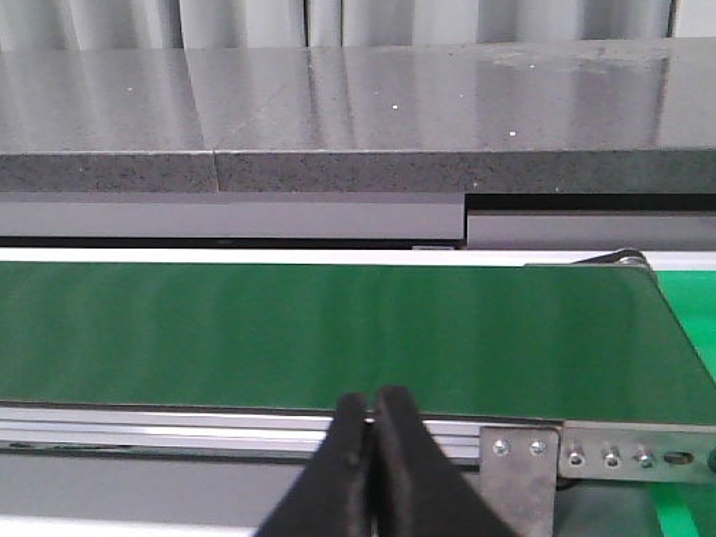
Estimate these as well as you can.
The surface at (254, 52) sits 115.0 centimeters from the camera.
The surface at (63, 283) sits 43.4 centimeters from the camera.
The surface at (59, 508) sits 36.1 centimeters from the camera.
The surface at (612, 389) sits 30.3 centimeters from the camera.
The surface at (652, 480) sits 28.2 centimeters from the camera.
